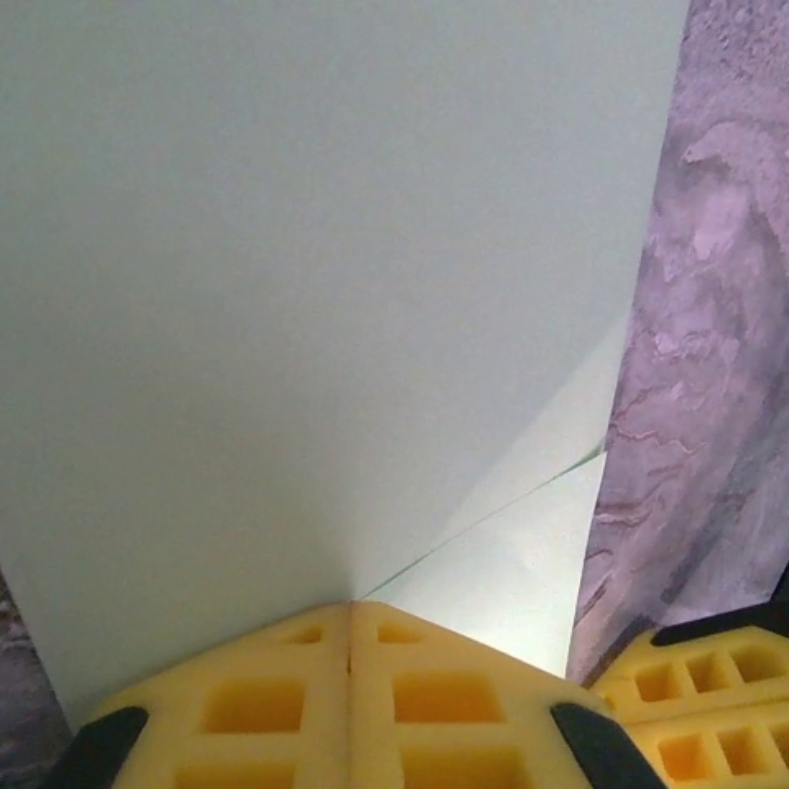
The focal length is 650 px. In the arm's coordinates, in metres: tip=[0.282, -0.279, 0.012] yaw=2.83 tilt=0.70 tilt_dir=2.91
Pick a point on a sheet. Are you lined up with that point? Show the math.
Sheet: pixel (260, 295)
Where the gripper would land if lowered straight down: (339, 635)
Gap right in the image ≈ -0.012 m
Gap up in the image ≈ 0.053 m
Image right, in the arm's axes = (cos(yaw), sin(yaw)) = (cos(2.83), sin(2.83)) = (-0.952, 0.307)
Image up, in the arm's axes = (-sin(yaw), cos(yaw)) = (-0.307, -0.952)
Move = gap right * image right + gap up * image up = -0.012 * (-0.952, 0.307) + 0.053 * (-0.307, -0.952) = (-0.005, -0.054) m
New position = tip + move = (0.282, -0.279) + (-0.005, -0.054) = (0.277, -0.333) m
Distance to move = sqrt((-0.005)^2 + (-0.054)^2) = 0.054 m
Lined up (within 0.02 m)? 0.054 >= 0.02, so no
